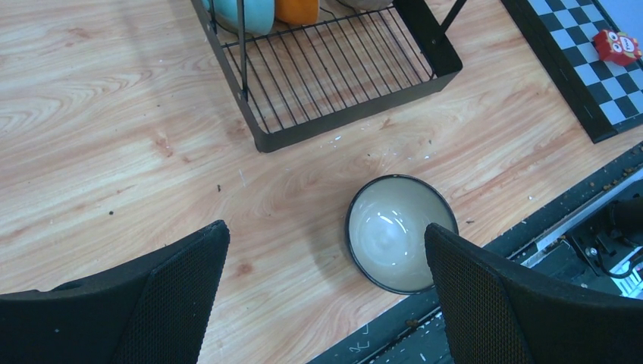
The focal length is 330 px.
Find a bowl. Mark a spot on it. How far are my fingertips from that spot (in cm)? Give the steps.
Where the fingertips would meet: pixel (325, 226), depth ≈ 14.9 cm
Bowl: pixel (398, 204), depth ≈ 37.9 cm
Ahead = object depth - fingertip depth = 37.9 - 14.9 = 23.0 cm
Right of the fingertips ≈ 8.3 cm
Down from the fingertips ≈ 0.3 cm
Total distance = √(ahead² + right² + down²) = √(23.0² + 8.3² + 0.3²) = 24.5 cm
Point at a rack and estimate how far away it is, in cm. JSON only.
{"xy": [318, 75], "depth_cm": 45.2}
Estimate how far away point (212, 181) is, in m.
0.374
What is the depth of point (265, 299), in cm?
34.6
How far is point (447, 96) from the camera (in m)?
0.490
